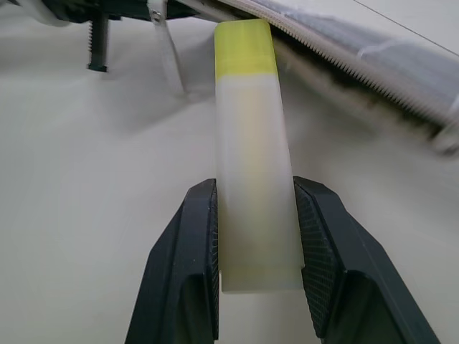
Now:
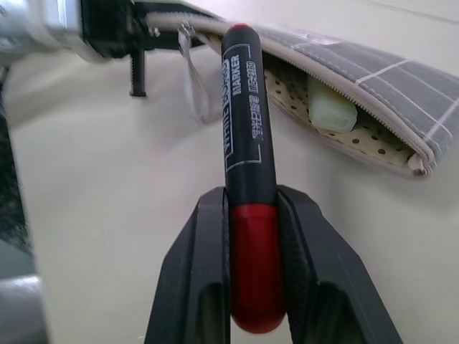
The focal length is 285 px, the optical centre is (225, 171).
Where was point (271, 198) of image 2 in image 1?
on the gripper
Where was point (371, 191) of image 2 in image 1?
hidden
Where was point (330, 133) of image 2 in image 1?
moved
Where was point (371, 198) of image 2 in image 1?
hidden
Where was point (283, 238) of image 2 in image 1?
on the gripper
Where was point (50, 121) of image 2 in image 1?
out of view
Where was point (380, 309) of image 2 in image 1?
on the gripper
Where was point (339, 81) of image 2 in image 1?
moved
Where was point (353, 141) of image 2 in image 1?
moved
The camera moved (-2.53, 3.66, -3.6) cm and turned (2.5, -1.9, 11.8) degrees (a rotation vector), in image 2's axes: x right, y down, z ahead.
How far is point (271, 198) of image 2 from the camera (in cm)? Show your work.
Match in image 1: it moves with the camera, so can't triangulate
Depth by eye ≈ 8.6 cm
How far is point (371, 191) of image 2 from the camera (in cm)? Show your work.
Match in image 1: hidden, so can't triangulate
Depth by eye ≈ 15.5 cm
